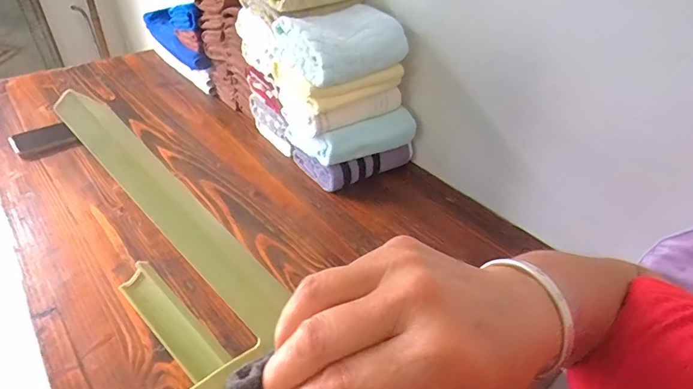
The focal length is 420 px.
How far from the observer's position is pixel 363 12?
2.188 feet

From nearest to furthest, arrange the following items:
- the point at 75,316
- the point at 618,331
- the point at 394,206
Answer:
the point at 618,331, the point at 75,316, the point at 394,206

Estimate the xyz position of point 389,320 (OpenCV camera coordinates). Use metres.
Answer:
(0.017, 0.049, 0.164)

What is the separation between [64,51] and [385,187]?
2.03 m

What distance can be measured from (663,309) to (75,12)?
7.878ft

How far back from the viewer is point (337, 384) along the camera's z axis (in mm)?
159

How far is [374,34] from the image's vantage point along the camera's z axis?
0.63m

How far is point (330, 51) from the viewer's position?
580 mm

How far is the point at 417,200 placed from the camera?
700mm

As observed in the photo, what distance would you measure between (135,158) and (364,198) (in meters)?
0.46

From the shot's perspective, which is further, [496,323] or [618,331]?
[618,331]

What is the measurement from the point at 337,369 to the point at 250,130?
73.6 centimetres

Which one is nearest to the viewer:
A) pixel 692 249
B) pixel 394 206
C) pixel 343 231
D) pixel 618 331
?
pixel 618 331

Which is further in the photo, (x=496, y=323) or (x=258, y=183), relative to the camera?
(x=258, y=183)

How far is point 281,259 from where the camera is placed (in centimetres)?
58.2

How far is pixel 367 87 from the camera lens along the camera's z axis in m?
0.64

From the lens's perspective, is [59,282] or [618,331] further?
[59,282]

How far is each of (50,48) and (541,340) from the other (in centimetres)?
244.4

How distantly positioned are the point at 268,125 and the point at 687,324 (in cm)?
66.3

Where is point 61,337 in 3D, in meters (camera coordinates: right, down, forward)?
(-0.324, 0.163, 0.481)

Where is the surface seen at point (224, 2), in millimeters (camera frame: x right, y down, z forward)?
(-234, -369, 811)

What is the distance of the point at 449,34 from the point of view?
669mm

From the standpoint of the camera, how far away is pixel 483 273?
0.688 feet
